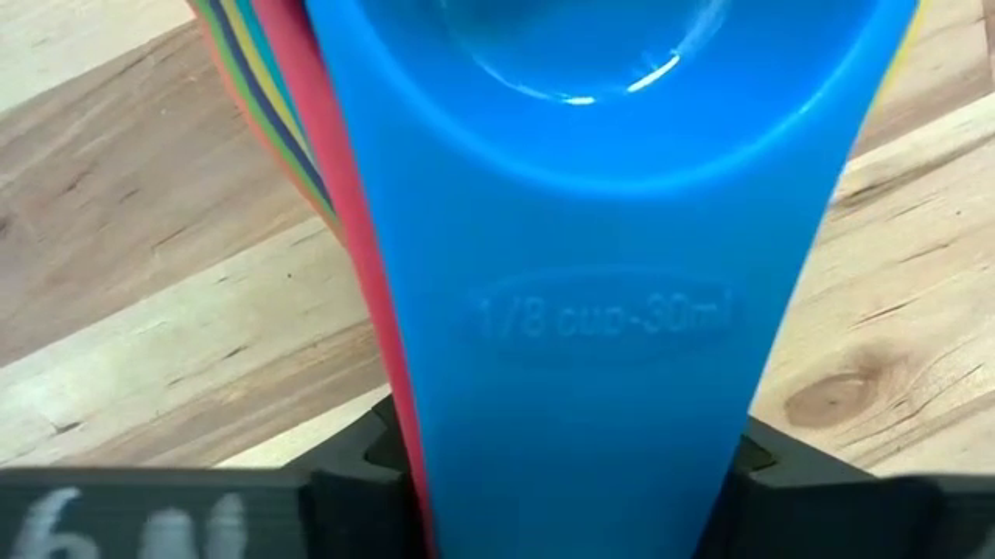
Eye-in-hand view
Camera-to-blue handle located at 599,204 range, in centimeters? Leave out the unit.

4.3

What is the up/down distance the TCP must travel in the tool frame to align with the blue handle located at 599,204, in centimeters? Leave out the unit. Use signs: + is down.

-4.7

